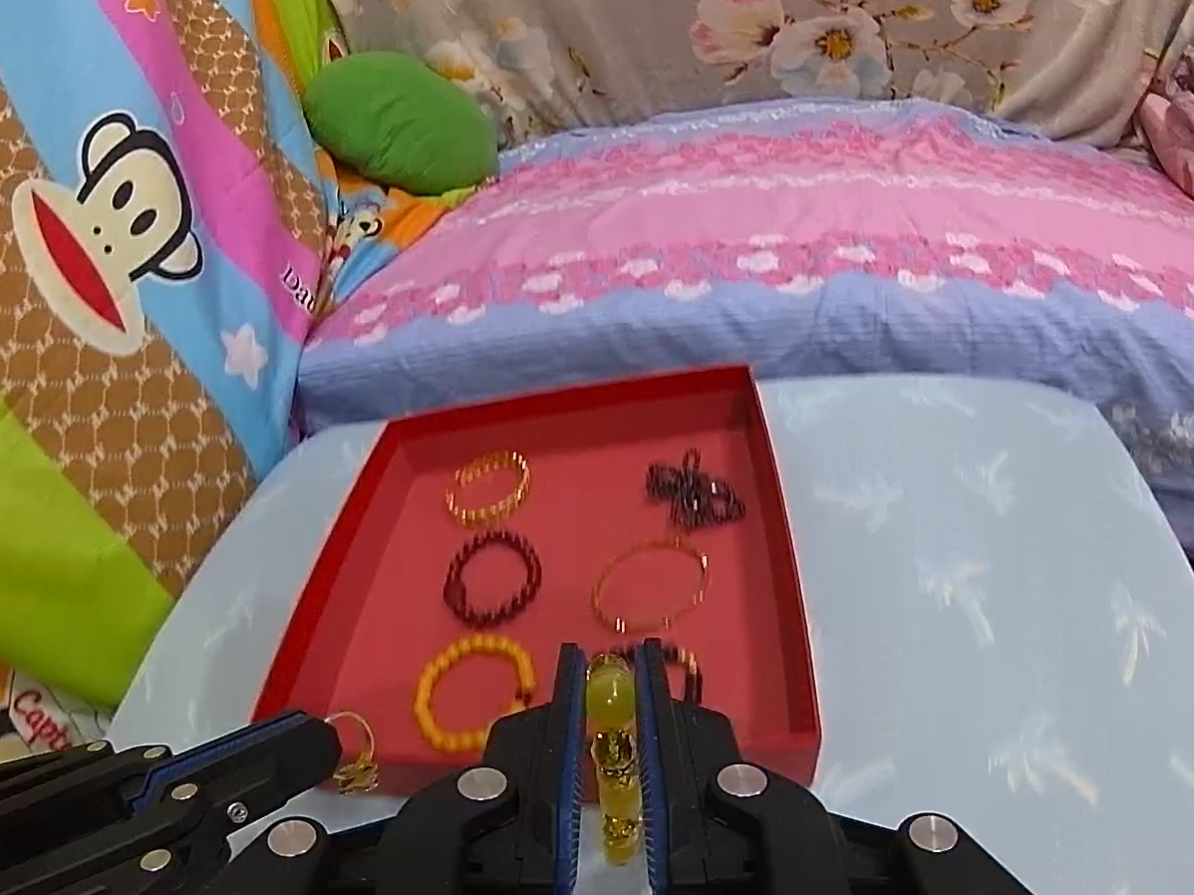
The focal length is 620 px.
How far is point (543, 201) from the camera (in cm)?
75.6
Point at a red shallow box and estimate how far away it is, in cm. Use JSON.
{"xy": [368, 622], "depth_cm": 33.1}
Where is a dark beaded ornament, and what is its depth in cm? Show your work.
Pixel: (511, 540)
Edges: (455, 615), (528, 542)
Span in pixels = sqrt((528 - 455)^2 + (615 - 542)^2) = 103 px
Actual span: about 5.8 cm
Distance = focal length * actual span / span in pixels = 620 * 5.8 / 103 = 34.9 cm
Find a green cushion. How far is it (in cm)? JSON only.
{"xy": [385, 114], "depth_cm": 74.7}
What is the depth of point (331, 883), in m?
0.062
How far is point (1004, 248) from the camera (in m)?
0.451
